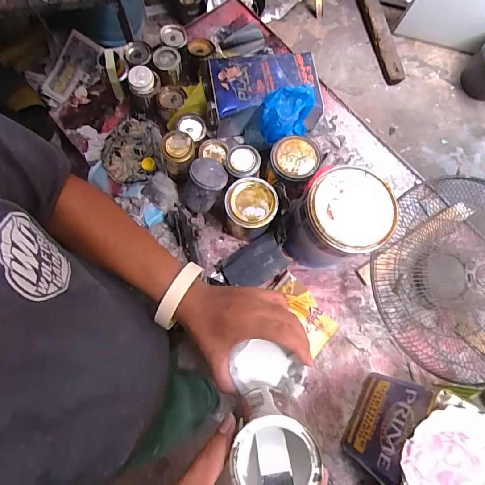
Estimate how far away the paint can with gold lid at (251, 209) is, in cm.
76.1
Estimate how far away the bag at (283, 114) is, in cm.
76.4
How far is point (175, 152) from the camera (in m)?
0.73
